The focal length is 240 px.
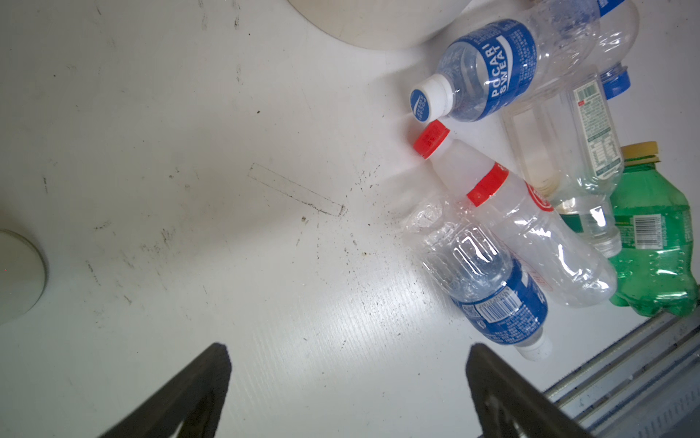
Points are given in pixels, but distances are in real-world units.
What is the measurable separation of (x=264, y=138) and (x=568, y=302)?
29.5 centimetres

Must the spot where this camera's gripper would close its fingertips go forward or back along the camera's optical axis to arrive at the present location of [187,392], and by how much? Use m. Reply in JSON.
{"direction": "back", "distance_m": 0.024}

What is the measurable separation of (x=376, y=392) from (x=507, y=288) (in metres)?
0.147

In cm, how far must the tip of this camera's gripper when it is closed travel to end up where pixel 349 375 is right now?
15.3

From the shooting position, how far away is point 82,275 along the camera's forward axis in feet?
0.597

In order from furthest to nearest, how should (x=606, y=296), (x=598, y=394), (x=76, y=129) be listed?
(x=598, y=394), (x=606, y=296), (x=76, y=129)

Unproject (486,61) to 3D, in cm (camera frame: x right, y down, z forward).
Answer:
(9.9, -10.6, 17.6)

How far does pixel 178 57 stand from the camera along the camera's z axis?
192mm

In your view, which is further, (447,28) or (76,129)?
(447,28)

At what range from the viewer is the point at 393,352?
23.2 centimetres

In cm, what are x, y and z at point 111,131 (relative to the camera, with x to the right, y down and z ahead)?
(-17.9, -6.1, 18.4)

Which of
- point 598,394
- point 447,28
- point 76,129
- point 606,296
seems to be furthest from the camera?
point 598,394

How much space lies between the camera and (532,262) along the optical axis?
0.210 m

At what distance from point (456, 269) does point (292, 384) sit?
16.7cm

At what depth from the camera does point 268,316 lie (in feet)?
0.685

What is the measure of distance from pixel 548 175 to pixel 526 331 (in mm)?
146

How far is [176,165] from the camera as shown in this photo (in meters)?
0.193

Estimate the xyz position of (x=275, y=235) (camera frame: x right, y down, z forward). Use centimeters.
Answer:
(-6.2, 1.4, 20.9)

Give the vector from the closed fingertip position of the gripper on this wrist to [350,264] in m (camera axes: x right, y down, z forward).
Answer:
(0.002, -0.011, 0.126)

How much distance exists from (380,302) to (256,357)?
116mm

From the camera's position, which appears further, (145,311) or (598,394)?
(598,394)

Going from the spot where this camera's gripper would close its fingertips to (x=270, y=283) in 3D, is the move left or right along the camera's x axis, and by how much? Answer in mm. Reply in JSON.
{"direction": "left", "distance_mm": 67}

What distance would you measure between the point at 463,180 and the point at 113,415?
0.327 meters

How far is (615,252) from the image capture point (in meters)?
0.224

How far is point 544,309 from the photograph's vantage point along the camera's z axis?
0.629 ft

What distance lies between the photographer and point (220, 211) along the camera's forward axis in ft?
0.655

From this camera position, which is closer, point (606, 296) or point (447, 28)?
point (606, 296)
